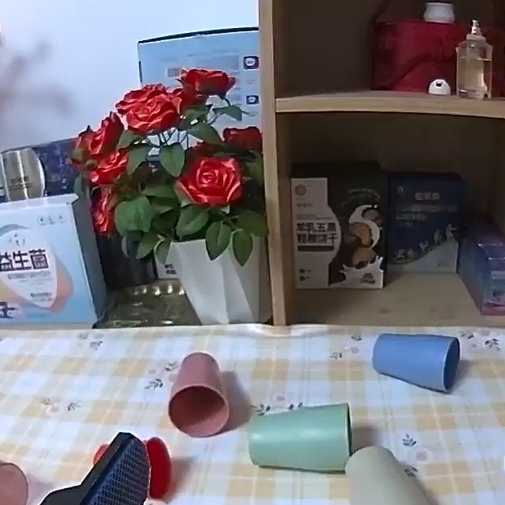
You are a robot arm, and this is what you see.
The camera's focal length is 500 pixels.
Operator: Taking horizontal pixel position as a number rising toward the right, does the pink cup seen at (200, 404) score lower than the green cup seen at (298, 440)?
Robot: yes
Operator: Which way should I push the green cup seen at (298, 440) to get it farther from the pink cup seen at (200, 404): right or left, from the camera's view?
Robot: right
